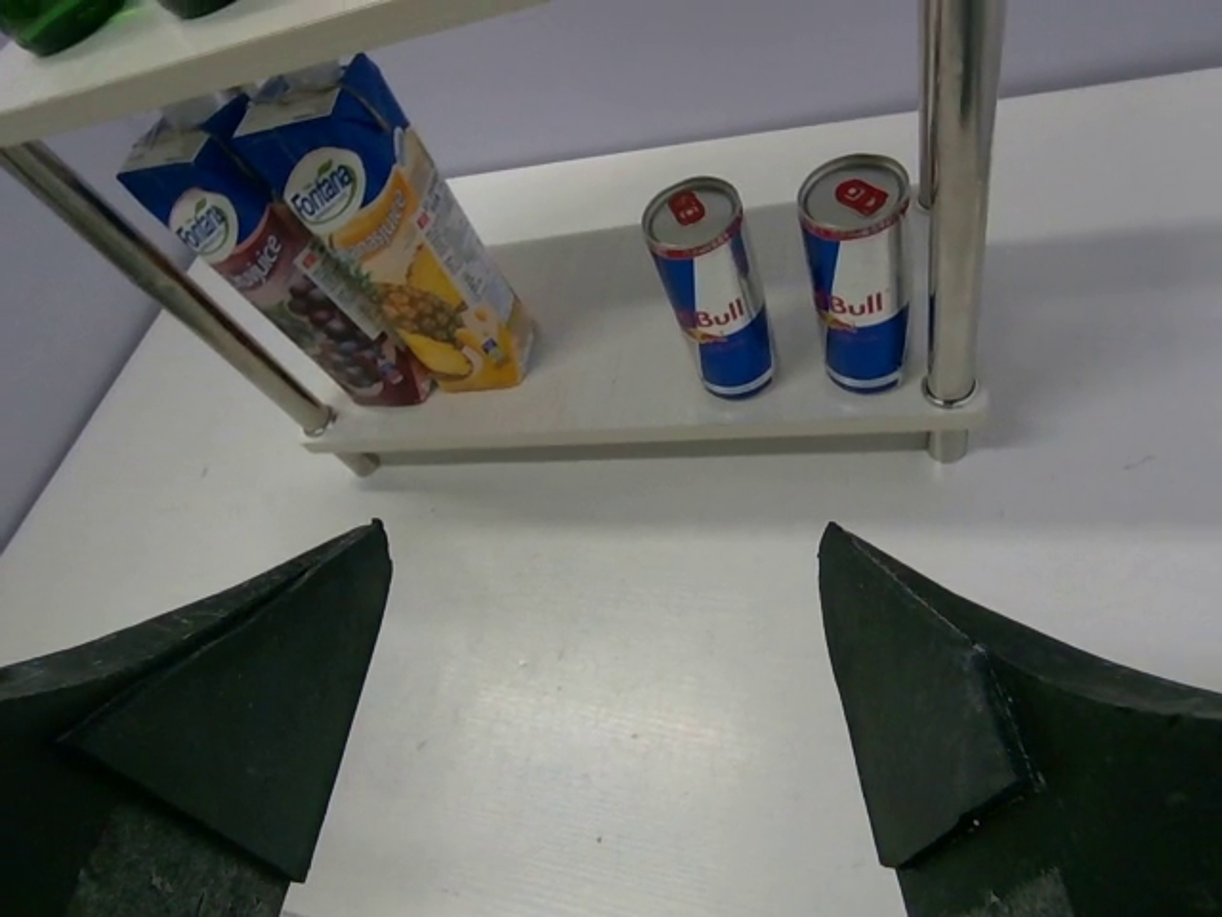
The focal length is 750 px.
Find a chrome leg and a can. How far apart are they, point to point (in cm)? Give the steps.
Chrome leg: pixel (31, 163), depth ≈ 38.8 cm
Can: pixel (694, 220), depth ≈ 37.9 cm
Offset across the image ≈ 34.7 cm
Depth offset = 38.8 - 37.9 = 0.9 cm
Distance = √(offset across the image² + depth offset²) = √(34.7² + 0.9²) = 34.7 cm
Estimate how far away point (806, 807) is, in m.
0.402
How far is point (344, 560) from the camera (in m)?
0.130
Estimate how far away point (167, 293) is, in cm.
46.3
